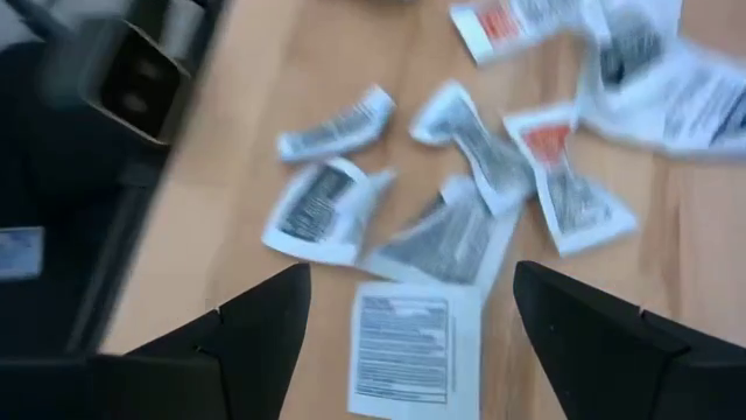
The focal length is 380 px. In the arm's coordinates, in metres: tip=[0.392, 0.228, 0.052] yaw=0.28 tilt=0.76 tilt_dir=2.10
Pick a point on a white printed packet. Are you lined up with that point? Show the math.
White printed packet: pixel (589, 216)
Where the gripper would land if it went straight down: (428, 295)
Offset right in the image ≈ 0.062 m
Offset up in the image ≈ 0.028 m
Image right, in the arm's axes = (cos(yaw), sin(yaw)) = (cos(0.28), sin(0.28)) = (0.961, 0.276)
Image up, in the arm's axes = (-sin(yaw), cos(yaw)) = (-0.276, 0.961)
Move = offset right · image right + offset up · image up = 0.062 · (0.961, 0.276) + 0.028 · (-0.276, 0.961) = (0.052, 0.044) m
Target = tip + move = (0.392, 0.228) + (0.052, 0.044) = (0.444, 0.272) m
Length of the move = √(0.052² + 0.044²) = 0.068 m
Lined up (within 0.02 m)? 0.068 ≥ 0.02, so no
